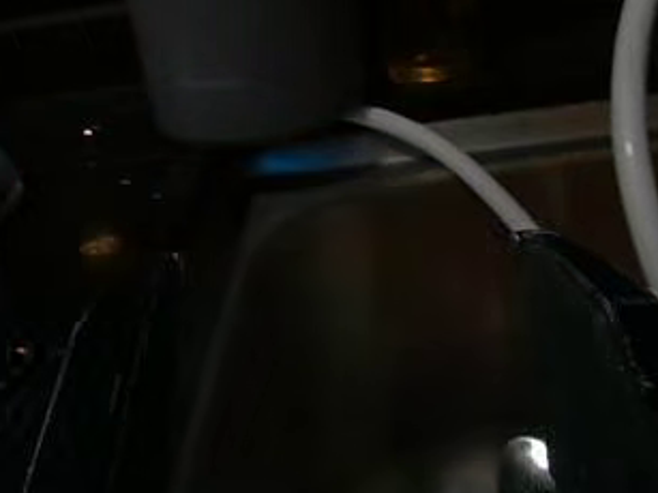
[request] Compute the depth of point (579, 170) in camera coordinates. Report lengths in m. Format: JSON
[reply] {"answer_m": 0.417}
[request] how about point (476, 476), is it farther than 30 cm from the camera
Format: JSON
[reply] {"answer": true}
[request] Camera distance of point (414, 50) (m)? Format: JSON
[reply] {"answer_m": 0.432}
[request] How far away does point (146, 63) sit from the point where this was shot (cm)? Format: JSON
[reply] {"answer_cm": 41.5}
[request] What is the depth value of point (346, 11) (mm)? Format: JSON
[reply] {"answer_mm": 396}
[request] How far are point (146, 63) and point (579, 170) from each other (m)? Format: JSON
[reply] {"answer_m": 0.217}
